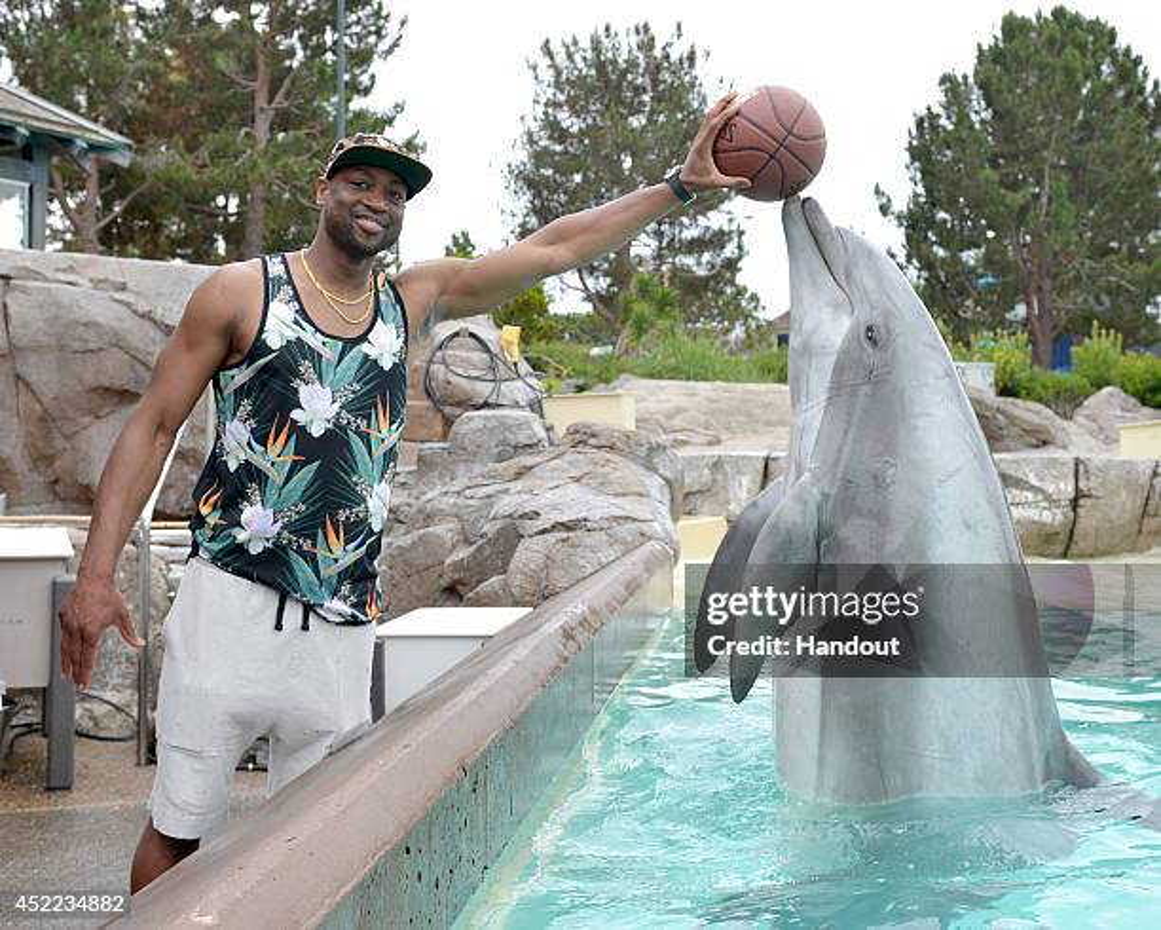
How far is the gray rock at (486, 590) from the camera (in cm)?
810.2
